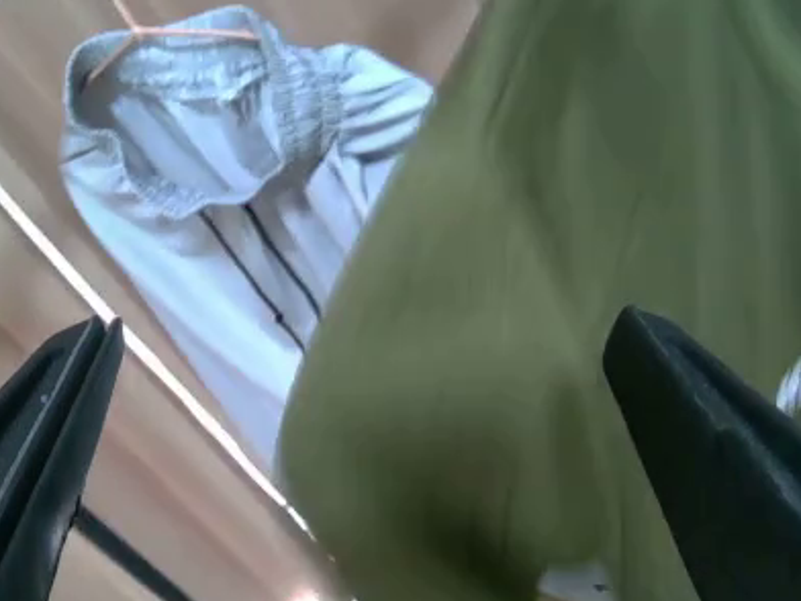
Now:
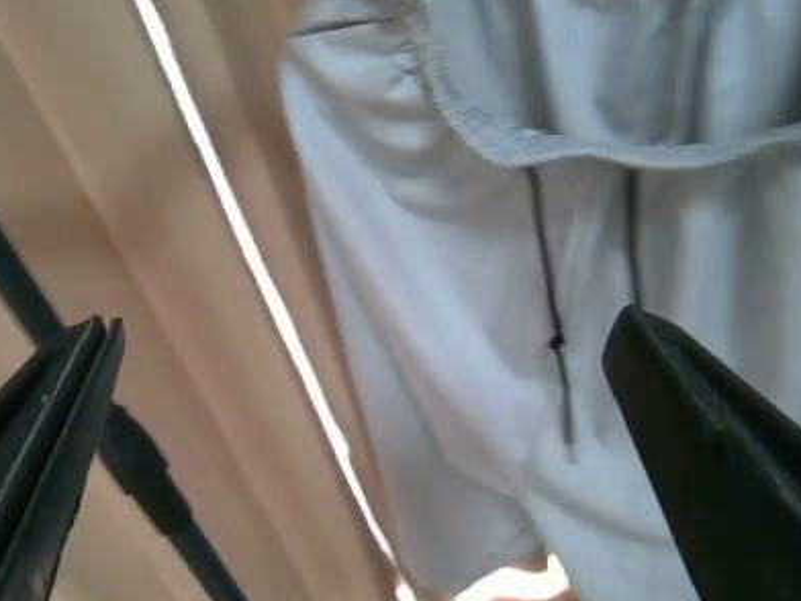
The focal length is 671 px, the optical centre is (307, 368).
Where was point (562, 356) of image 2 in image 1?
[288, 326]
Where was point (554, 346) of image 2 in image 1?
[279, 320]
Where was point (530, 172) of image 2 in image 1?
[205, 219]
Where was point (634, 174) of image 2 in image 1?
[251, 206]
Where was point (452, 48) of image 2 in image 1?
[151, 153]
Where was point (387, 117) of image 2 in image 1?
[130, 202]
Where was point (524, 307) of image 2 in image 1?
[257, 298]
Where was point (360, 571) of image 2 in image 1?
[294, 548]
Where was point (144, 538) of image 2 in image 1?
[99, 565]
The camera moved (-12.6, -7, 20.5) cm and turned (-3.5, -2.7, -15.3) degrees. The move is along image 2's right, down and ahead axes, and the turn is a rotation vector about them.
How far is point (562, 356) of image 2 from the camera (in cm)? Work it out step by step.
Same point in image 1: (288, 326)
Lens distortion: small
Corrected for the turn = (288, 326) rotated by (3.5, 2.7, 15.3) degrees = (337, 286)
Parallax in x = 337 - 562 = -225 px
Pixels from centre = 337 - 307 = 30 px
Depth = (focal length * move right - pixels from centre * move ahead) / parallax = (671 * (-12.6) - 30 * 20.5) / (-225) = (-8454.6 - 615) / (-225) = -9069.6 / (-225) = 40.3 cm
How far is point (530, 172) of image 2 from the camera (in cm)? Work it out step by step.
Same point in image 1: (205, 219)
Lens distortion: small
Corrected for the turn = (205, 219) rotated by (3.5, 2.7, 15.3) degrees = (284, 159)
Parallax in x = 284 - 530 = -246 px
Pixels from centre = 284 - 307 = -23 px
Depth = (focal length * move right - pixels from centre * move ahead) / parallax = (671 * (-12.6) - (-23) * 20.5) / (-246) = (-8454.6 - (-471.5)) / (-246) = -7983.1 / (-246) = 32.5 cm
